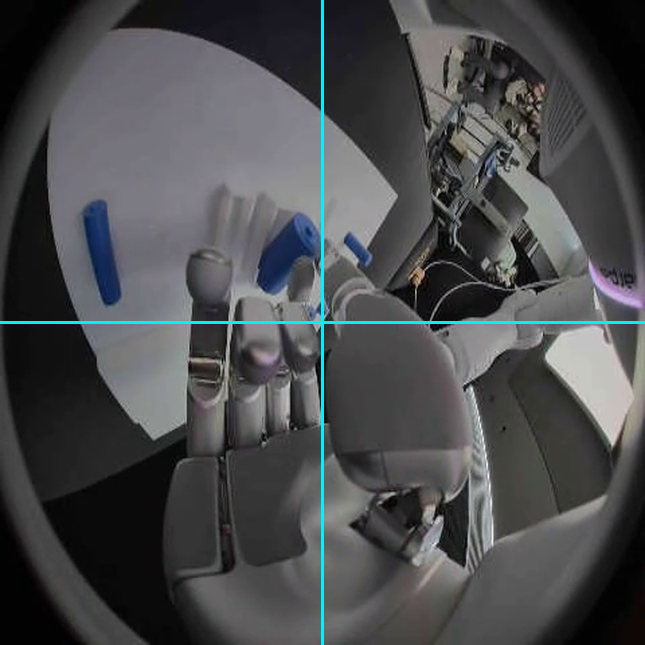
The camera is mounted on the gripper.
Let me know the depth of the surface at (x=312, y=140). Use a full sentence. Seen from the camera, the surface at (x=312, y=140) lies at a depth of 11.5 centimetres.
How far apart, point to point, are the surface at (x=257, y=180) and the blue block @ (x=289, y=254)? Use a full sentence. Between the surface at (x=257, y=180) and the blue block @ (x=289, y=254), the distance is 5.1 centimetres.
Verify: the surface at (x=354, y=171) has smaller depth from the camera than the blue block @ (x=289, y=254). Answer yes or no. No
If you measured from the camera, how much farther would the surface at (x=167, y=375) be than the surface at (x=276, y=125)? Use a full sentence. How much farther the surface at (x=167, y=375) is than the surface at (x=276, y=125) from the camera: 6.7 centimetres.
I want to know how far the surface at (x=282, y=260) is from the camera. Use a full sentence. Looking through the camera, the surface at (x=282, y=260) is about 13.8 centimetres away.
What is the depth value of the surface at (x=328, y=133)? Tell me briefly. The surface at (x=328, y=133) is at a depth of 11.8 centimetres.
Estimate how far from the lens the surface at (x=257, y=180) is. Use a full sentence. From where the picture was taken, the surface at (x=257, y=180) is about 11.0 centimetres away.
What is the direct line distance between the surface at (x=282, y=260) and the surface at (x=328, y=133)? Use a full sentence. The straight-line distance between the surface at (x=282, y=260) and the surface at (x=328, y=133) is 9.5 centimetres.
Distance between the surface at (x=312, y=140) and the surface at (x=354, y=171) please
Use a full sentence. The actual distance between the surface at (x=312, y=140) and the surface at (x=354, y=171) is close to 6.8 centimetres.
